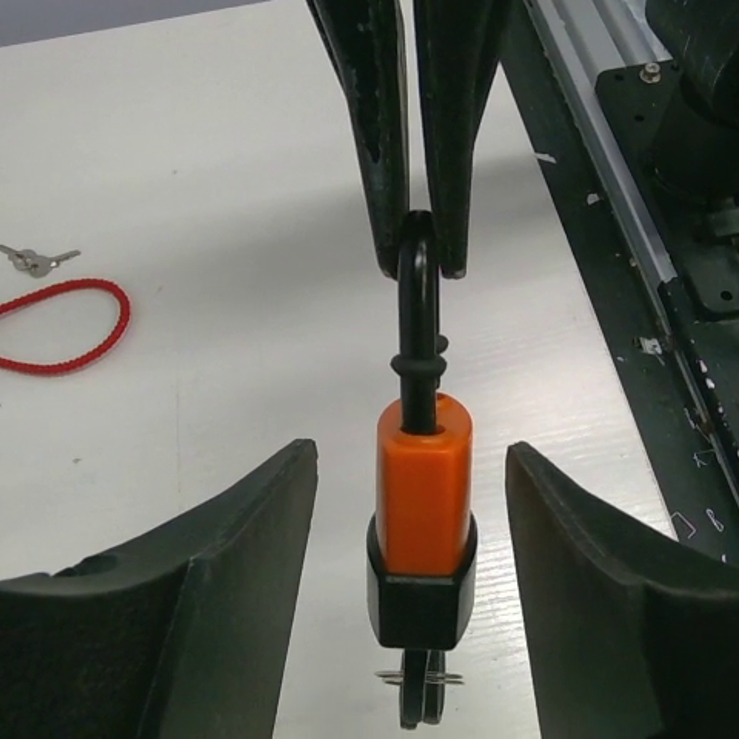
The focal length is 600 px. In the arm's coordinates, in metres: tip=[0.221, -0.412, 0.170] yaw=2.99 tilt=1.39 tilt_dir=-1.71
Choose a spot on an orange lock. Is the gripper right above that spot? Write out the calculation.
Orange lock: pixel (424, 470)
Going straight down, the gripper lands at: (406, 453)
Offset right in the image ≈ 0.006 m
Offset up in the image ≈ -0.017 m
Image right, in the arm's axes = (cos(yaw), sin(yaw)) = (cos(2.99), sin(2.99)) = (-0.989, 0.151)
Image up, in the arm's axes = (-sin(yaw), cos(yaw)) = (-0.151, -0.989)
Move = offset right × image right + offset up × image up = 0.006 × (-0.989, 0.151) + (-0.017) × (-0.151, -0.989) = (-0.003, 0.018) m
Target = tip + move = (0.221, -0.412) + (-0.003, 0.018) = (0.218, -0.394) m
Distance to move = √((-0.003)² + 0.018²) = 0.018 m
Lined up (within 0.02 m)? 0.018 < 0.02, so yes
